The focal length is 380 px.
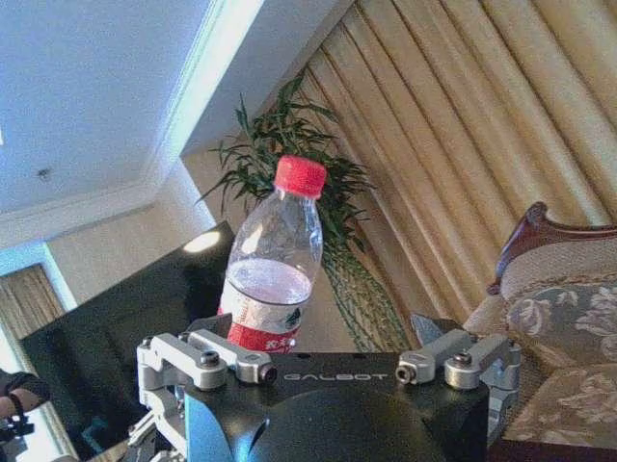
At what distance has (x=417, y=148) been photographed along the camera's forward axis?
2.29 meters

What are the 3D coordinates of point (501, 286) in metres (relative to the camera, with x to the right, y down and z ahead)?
(0.848, 0.227, 1.615)

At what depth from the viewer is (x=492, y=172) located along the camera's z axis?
2.04 meters

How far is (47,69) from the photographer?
172.9cm

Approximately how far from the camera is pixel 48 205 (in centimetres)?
293.1

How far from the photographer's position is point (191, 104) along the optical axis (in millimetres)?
2396

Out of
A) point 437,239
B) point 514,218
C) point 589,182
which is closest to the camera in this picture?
point 589,182

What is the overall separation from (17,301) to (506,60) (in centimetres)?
388.7

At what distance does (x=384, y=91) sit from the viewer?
231.3cm

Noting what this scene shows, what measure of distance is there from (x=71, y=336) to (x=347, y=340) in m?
1.97

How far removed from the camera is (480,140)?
6.628 feet

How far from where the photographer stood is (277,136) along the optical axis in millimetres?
2201

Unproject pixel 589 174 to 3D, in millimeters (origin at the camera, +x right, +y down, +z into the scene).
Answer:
(1325, -276, 1741)

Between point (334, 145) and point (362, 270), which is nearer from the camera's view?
point (362, 270)

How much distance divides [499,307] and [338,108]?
165.9cm

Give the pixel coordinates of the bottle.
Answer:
[273,262]

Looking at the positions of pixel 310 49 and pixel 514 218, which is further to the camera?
pixel 310 49

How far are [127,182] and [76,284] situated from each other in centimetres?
94.9
